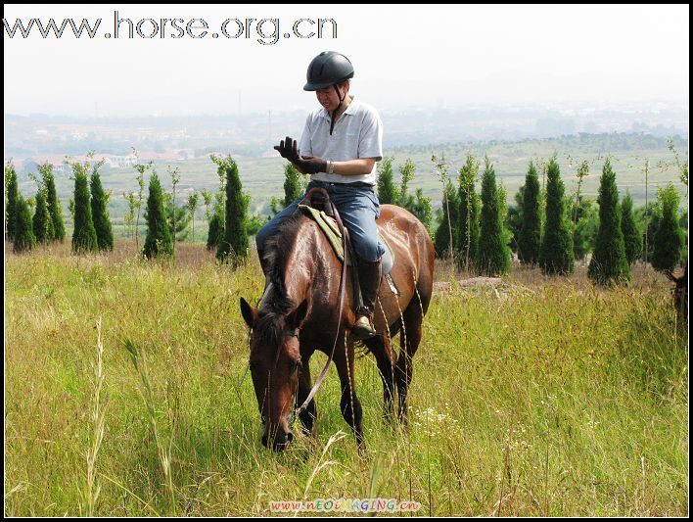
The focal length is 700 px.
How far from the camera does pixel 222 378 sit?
6.02 metres

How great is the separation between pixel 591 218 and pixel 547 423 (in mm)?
21579

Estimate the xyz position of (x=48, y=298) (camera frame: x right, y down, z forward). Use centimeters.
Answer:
(-423, 53, 992)

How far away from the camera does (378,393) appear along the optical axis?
236 inches

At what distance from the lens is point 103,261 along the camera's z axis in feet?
48.8

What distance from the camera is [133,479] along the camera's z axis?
14.1 feet

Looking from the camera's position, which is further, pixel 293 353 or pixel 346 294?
pixel 346 294

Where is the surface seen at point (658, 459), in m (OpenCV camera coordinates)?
(1.99, 1.27, 4.45)

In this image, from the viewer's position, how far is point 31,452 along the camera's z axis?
454cm

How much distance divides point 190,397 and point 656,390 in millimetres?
3786

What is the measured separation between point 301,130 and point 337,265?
1.29 meters

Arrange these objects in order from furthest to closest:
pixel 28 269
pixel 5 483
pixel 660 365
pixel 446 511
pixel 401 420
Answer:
pixel 28 269 > pixel 660 365 > pixel 401 420 > pixel 5 483 > pixel 446 511

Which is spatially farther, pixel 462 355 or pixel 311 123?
pixel 462 355

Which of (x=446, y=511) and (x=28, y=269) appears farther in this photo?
(x=28, y=269)

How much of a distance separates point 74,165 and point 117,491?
22.6 meters

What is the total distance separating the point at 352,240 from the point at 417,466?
5.32 ft

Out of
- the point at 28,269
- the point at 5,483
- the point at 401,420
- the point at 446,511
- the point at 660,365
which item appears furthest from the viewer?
the point at 28,269

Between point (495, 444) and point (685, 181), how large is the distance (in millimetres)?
22488

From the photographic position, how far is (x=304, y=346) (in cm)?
478

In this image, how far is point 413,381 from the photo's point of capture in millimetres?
6293

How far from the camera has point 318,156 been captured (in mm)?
5281

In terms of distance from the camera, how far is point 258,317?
4.02 metres

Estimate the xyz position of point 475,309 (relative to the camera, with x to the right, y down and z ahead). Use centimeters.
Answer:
(155, 59, 844)
